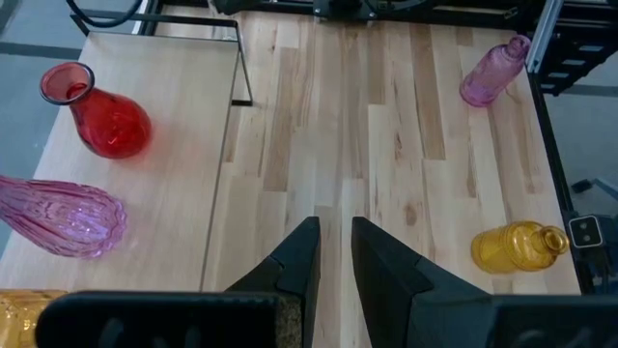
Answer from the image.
Measured from the camera, the closer of the point at (382, 140) and the point at (340, 22) is the point at (382, 140).
From the lens, the point at (32, 247) is about 31cm away.
From the viewpoint of this photo, the point at (122, 286) is 30cm away.
The distance of the point at (295, 47) from the point at (382, 140) is about 25cm.
